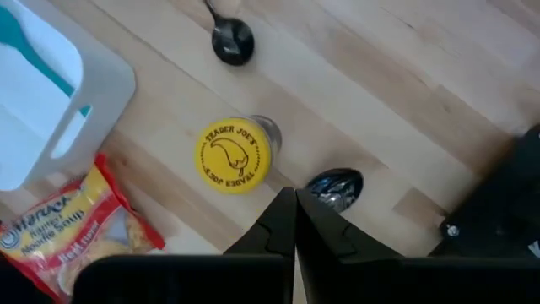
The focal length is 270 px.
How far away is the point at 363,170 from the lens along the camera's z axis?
268 mm

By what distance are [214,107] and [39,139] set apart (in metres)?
0.198

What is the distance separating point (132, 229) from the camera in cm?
27.8

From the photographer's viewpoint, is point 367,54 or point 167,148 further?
point 167,148

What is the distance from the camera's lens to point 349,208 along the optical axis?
0.274 meters

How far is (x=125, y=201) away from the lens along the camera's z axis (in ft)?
0.908

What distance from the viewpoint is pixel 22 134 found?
0.285 meters

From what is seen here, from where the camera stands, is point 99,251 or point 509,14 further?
point 99,251

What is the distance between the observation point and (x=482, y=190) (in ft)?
0.781

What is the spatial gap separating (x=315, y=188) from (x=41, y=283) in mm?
289

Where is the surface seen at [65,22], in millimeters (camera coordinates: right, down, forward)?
(-193, -123, 256)

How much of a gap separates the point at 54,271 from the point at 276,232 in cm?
31.1

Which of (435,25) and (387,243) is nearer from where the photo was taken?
(435,25)

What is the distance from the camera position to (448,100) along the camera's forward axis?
250mm

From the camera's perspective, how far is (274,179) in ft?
0.914

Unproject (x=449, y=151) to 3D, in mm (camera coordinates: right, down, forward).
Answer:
(169, -1, 256)

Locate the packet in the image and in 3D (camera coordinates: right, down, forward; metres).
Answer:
(68, 236), at (-0.197, 0.083, 0.265)

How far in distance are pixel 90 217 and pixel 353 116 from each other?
27.7cm
